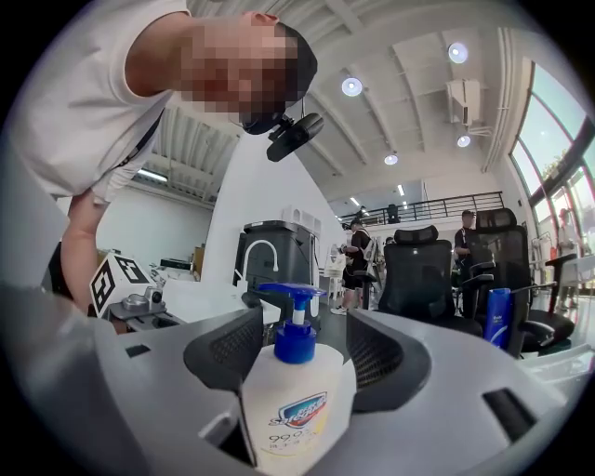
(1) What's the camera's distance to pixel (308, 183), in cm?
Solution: 348.8
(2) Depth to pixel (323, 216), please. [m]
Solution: 3.793
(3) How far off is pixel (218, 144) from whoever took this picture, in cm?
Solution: 194.3
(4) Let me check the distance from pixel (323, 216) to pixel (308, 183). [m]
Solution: 0.973
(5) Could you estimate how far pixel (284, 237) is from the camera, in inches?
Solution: 41.8
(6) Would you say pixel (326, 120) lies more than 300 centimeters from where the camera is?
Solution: Yes
